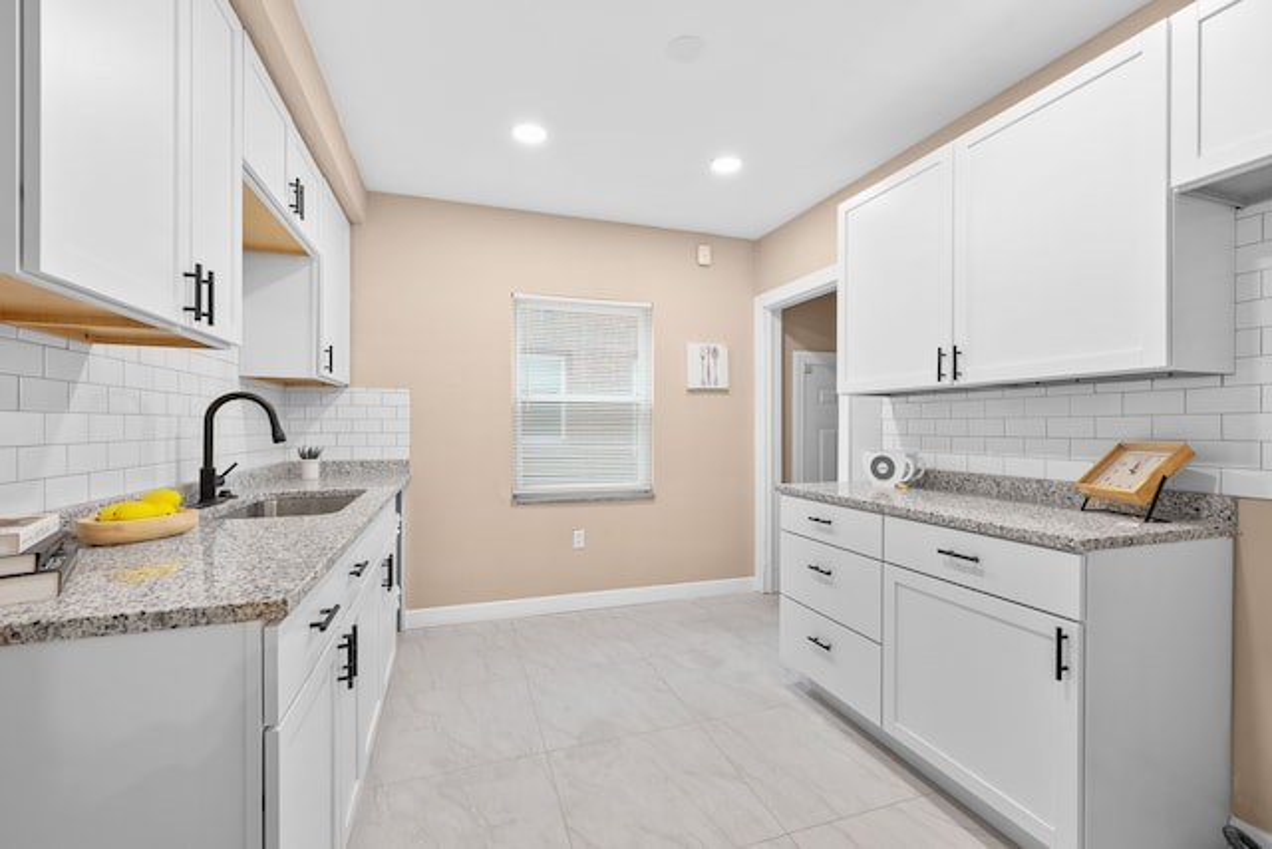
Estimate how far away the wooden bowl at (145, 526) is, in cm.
132.0
